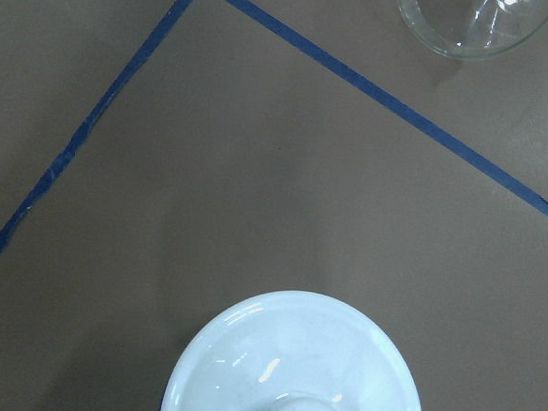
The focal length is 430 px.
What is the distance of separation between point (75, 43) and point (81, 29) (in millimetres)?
11

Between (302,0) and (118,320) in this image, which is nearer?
(118,320)

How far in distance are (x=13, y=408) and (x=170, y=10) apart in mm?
293

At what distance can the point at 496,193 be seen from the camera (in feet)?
1.02

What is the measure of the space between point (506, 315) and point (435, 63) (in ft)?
0.61

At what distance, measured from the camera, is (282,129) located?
310 millimetres

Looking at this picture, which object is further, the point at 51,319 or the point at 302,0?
the point at 302,0

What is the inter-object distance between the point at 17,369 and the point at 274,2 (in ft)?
1.02

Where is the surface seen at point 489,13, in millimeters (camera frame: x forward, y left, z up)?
(321, -159, 141)

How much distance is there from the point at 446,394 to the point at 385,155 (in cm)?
17.0

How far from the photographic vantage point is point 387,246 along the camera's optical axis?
305 mm

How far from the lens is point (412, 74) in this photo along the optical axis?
1.043 feet

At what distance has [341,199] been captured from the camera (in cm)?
30.7

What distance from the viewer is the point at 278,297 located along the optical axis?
0.658 ft

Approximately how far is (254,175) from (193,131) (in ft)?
0.17

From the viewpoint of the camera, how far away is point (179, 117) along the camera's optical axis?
0.31m

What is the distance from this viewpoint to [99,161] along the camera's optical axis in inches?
11.95

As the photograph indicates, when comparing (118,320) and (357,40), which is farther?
(357,40)

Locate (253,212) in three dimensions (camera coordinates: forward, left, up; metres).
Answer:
(0.304, 0.014, -0.005)

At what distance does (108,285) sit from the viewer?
295 millimetres

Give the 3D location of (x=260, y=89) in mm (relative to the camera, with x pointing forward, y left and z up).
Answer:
(313, 9, 83)
